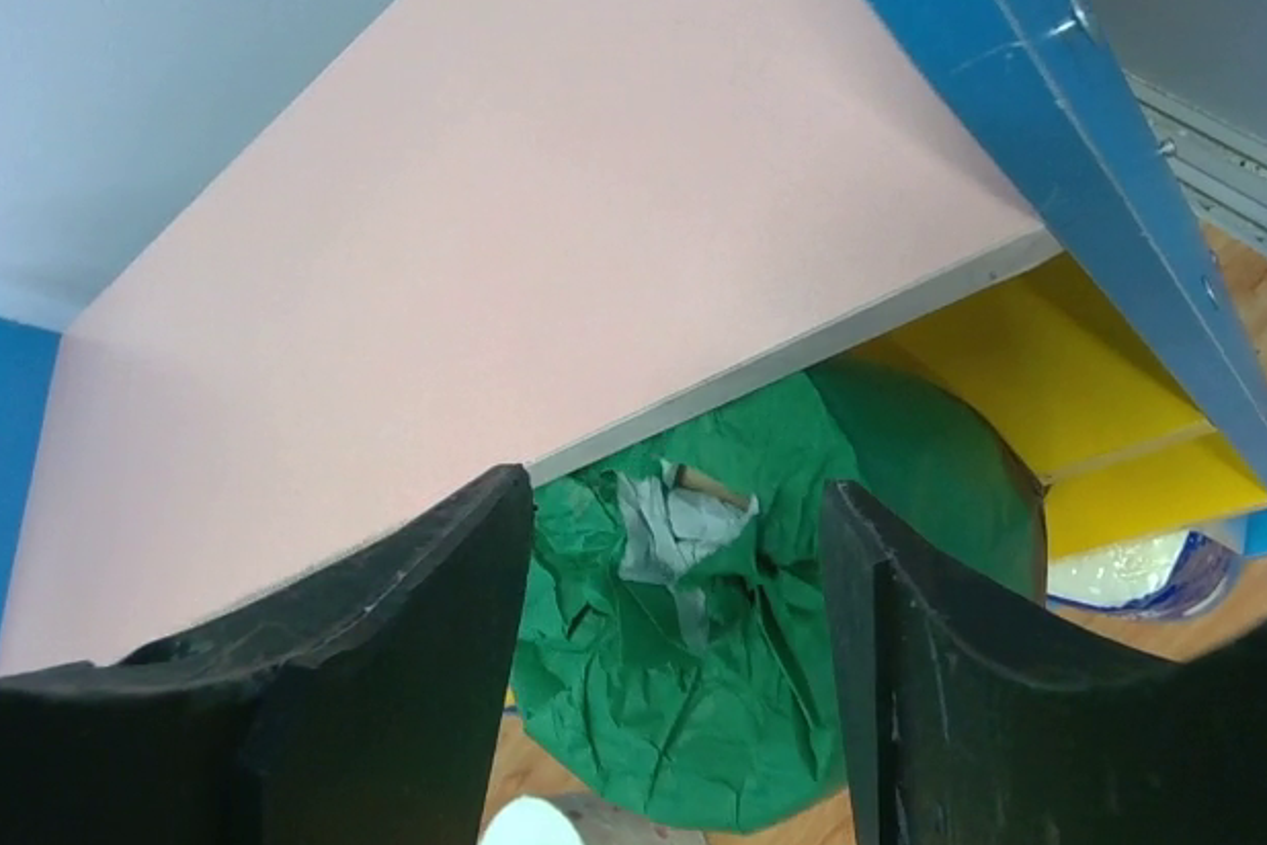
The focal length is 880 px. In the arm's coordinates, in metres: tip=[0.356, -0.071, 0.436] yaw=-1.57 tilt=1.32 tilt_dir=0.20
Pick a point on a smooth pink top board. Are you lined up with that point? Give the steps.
Smooth pink top board: pixel (622, 167)
Spot straight below the gripper: (785, 522)
Error right in the picture ≈ -0.031 m
Error up in the picture ≈ 0.086 m
Picture right, in the arm's axes = (cos(yaw), sin(yaw)) = (cos(-1.57), sin(-1.57)) = (0.001, -1.000)
Picture up, in the arm's axes = (-sin(yaw), cos(yaw)) = (1.000, 0.001)
Move = error right · picture right + error up · picture up = -0.031 · (0.001, -1.000) + 0.086 · (1.000, 0.001) = (0.086, 0.031) m
New position = tip + move = (0.356, -0.071) + (0.086, 0.031) = (0.442, -0.040) m
Distance to move = √(0.086² + 0.031²) = 0.091 m
Lined up (within 0.02 m)? 0.091 ≥ 0.02, so no
